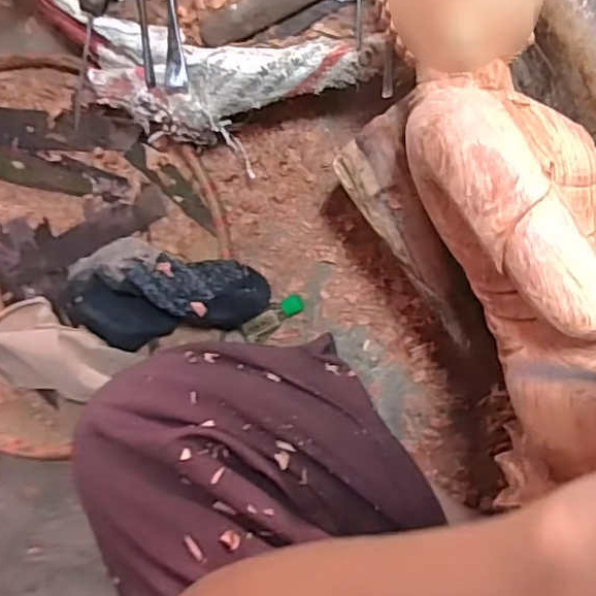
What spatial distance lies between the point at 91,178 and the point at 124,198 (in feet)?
0.097

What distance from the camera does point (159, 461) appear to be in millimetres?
356

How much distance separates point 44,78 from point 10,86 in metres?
0.026

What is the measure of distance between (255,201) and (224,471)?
19.1 cm

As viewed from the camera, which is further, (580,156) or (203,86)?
(203,86)

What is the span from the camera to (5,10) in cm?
47.3

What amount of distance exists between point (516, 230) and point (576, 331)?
0.042m

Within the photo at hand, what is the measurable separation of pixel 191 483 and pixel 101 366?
0.154 meters

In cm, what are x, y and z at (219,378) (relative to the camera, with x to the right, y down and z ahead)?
(-4.8, 4.9, 40.4)

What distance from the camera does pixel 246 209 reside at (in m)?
0.456

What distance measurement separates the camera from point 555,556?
0.153 metres

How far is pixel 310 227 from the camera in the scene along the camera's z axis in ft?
1.453

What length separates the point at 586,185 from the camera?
0.802ft

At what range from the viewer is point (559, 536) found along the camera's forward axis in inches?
6.06

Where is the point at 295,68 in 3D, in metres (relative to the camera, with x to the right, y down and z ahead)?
(0.000, -0.134, 0.356)

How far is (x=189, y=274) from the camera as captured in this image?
430 millimetres

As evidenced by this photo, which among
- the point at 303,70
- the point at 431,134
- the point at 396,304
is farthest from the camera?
the point at 396,304

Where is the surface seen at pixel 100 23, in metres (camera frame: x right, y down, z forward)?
(-0.118, -0.167, 0.379)

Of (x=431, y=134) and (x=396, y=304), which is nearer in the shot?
(x=431, y=134)

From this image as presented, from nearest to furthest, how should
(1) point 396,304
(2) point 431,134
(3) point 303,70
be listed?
(2) point 431,134
(3) point 303,70
(1) point 396,304

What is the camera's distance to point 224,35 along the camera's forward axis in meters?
0.369

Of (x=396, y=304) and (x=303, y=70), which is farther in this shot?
(x=396, y=304)

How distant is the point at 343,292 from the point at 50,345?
215mm
